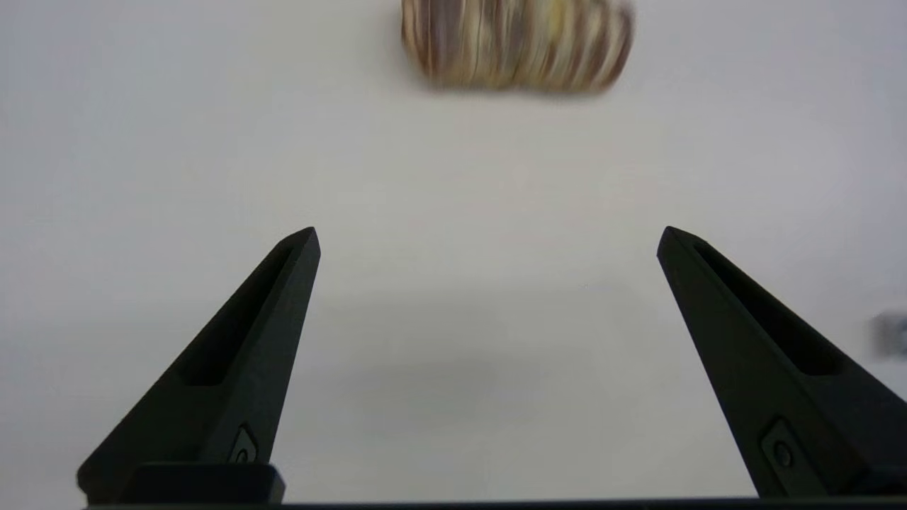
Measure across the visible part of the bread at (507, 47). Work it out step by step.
Real span ≈ 15.0 cm
Endpoints: (403, 47), (631, 47)
Apparent span = 631 − 403 = 228 px
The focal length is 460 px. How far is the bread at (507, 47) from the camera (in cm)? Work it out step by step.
Distance = focal length × real span ÷ apparent span = 460 × 15.0 ÷ 228 = 30.3 cm
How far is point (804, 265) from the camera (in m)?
0.359
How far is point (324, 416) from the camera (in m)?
0.309
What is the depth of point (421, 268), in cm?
31.9
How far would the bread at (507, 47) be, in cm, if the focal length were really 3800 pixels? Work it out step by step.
Distance = focal length × real span ÷ apparent span = 3800 × 15.0 ÷ 228 = 250.0 cm
